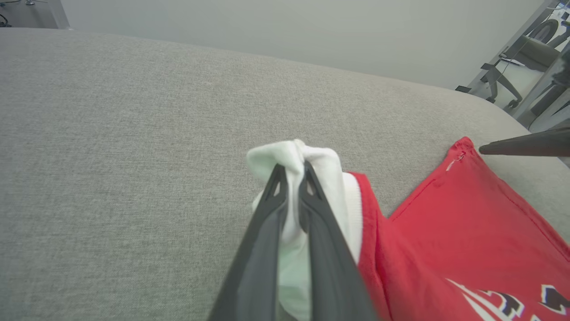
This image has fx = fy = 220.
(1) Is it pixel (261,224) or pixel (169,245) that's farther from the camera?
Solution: Farther: pixel (169,245)
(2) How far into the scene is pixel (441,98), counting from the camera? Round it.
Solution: Looks like 17 inches.
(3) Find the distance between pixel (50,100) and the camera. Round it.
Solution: Roughly 7 inches from the viewpoint.
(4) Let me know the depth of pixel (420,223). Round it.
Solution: About 8 inches from the camera.
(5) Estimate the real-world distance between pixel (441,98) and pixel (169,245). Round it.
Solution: 20 inches or so.
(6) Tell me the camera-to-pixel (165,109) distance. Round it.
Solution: I'd say 8 inches.
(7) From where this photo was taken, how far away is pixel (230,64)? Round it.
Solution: Roughly 12 inches.
